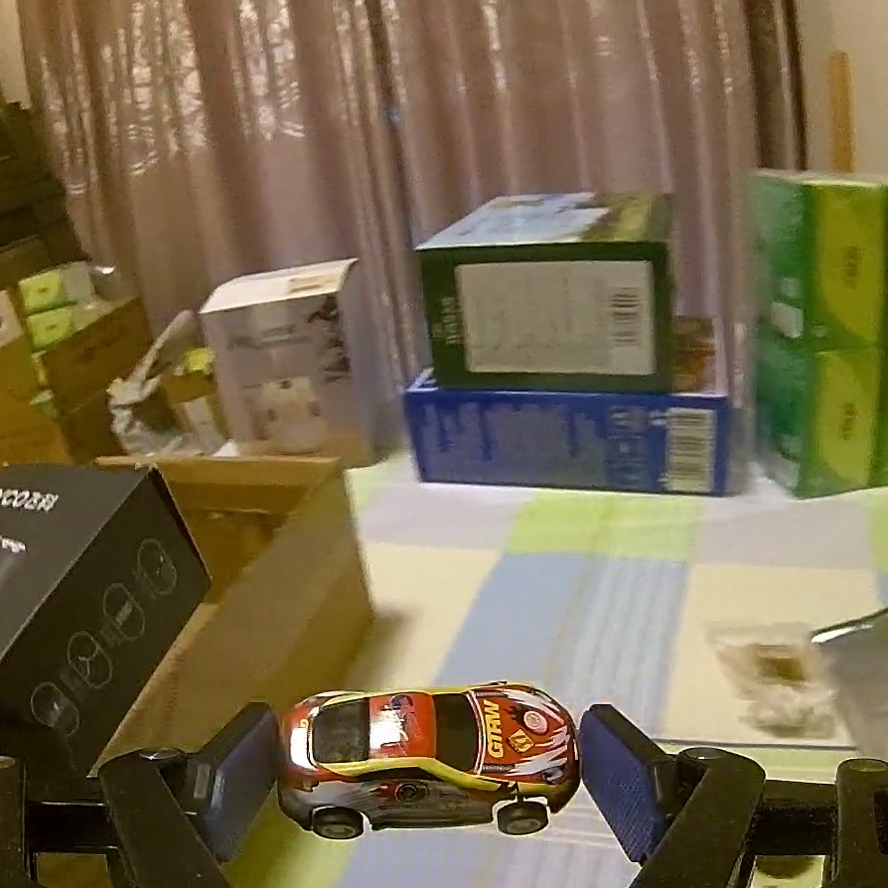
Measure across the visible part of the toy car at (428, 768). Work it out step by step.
True span ≈ 2.5 cm
Endpoints: (426, 691), (430, 825)
Span in pixels = √((430 - 426)² + (825 - 691)²) = 134 px
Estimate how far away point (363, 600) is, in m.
0.506
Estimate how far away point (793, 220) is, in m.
0.471
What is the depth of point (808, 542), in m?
0.527
